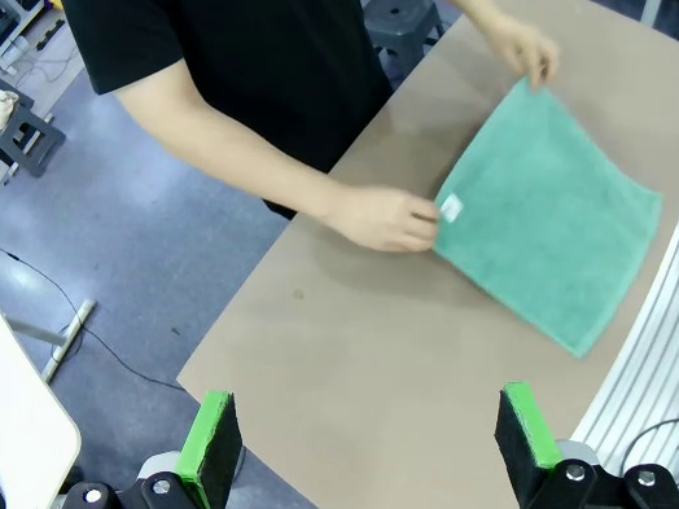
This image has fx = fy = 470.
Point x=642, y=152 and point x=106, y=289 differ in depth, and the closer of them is point x=642, y=152.
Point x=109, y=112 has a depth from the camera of 2.60 m.
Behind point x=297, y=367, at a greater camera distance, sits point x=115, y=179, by 1.58 m.
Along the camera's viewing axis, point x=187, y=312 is 1.90 m out.
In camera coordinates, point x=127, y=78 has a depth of 0.53 m.
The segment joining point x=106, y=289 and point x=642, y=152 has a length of 2.18 m.
